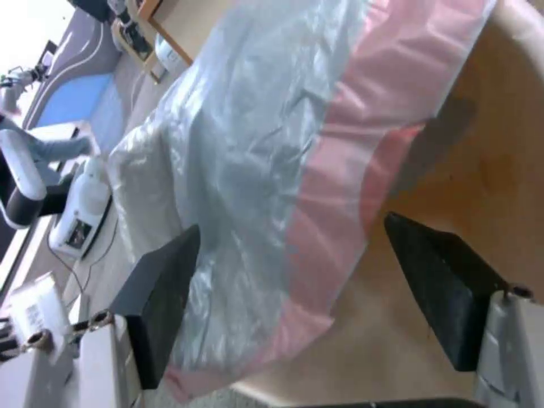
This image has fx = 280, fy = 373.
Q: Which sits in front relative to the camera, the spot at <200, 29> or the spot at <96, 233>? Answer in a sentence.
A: Of the spot at <200, 29> and the spot at <96, 233>, the lower depth value goes to the spot at <200, 29>.
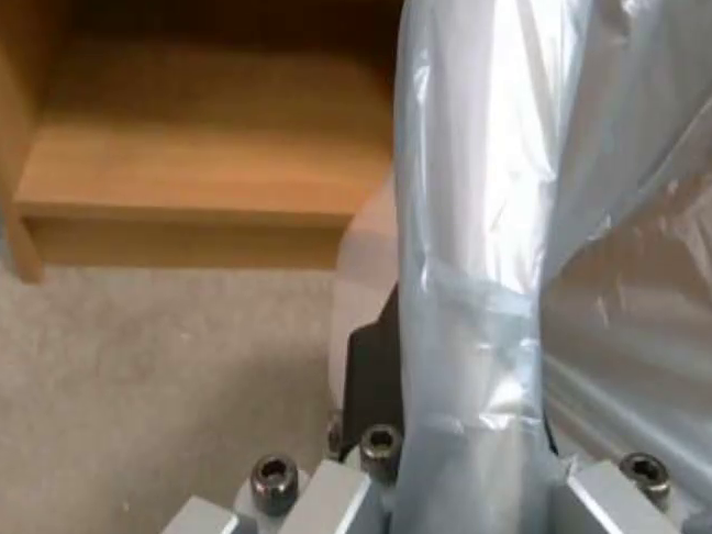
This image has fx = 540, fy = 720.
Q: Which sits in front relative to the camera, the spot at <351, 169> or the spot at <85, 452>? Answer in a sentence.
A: Of the spot at <351, 169> and the spot at <85, 452>, the lower depth value goes to the spot at <85, 452>.
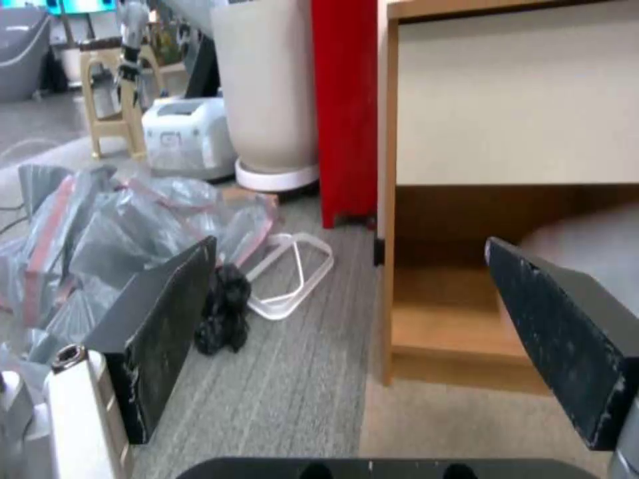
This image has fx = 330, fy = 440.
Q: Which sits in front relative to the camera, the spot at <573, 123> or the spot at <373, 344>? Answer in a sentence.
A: Of the spot at <573, 123> and the spot at <373, 344>, the lower depth value goes to the spot at <573, 123>.
